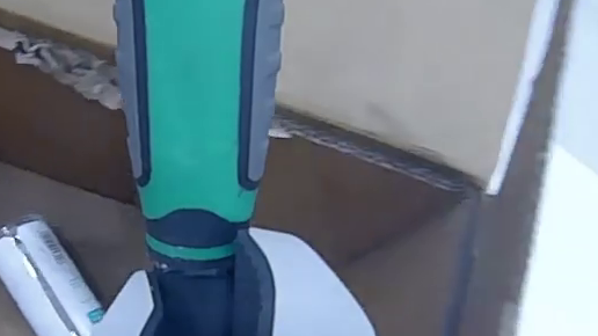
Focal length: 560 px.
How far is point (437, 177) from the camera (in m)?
0.235
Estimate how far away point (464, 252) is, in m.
0.231
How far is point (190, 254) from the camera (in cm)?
10.9
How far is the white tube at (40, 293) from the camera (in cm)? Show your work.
True size: about 4.0 cm
Endpoints: (17, 309), (78, 269)
Size in pixels = sqrt((78 - 17)^2 + (309 - 269)^2) = 73 px
Depth = focal length * true size / size in pixels = 560 * 4.0 / 73 = 30.7 cm
